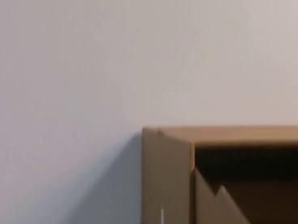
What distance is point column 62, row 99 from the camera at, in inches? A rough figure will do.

30 in.

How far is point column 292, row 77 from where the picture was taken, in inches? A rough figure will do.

32 in.

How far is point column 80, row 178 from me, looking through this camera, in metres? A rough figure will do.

0.77 m.

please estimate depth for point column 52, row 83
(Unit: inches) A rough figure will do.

30 in.

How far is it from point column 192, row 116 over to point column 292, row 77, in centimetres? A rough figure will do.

18 cm.

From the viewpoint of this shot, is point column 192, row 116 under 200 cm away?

Yep.

